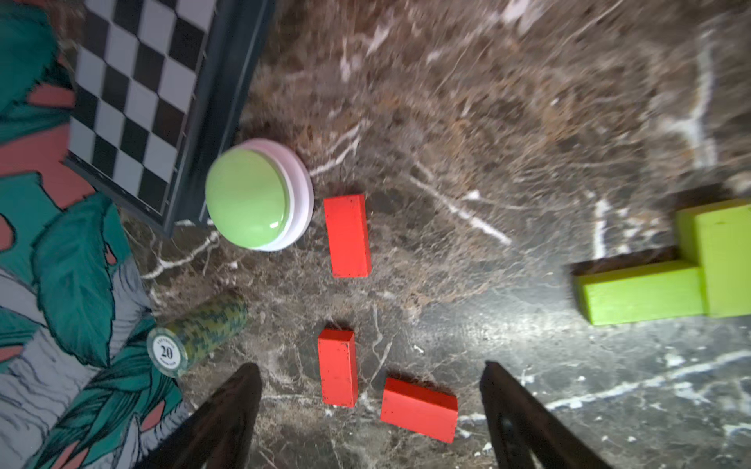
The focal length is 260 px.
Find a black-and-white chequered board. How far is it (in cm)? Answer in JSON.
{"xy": [133, 93], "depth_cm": 20.2}
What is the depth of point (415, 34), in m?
0.180
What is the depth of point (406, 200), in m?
0.201
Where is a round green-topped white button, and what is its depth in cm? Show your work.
Pixel: (252, 199)
Opposite edges: (205, 195), (313, 195)
Size in pixels = 313 - 205 = 108 px
Actual size ≈ 8.3 cm
Distance from the camera = focal length × actual size / size in pixels = 260 × 8.3 / 108 = 20.0 cm
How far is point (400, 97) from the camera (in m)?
0.189
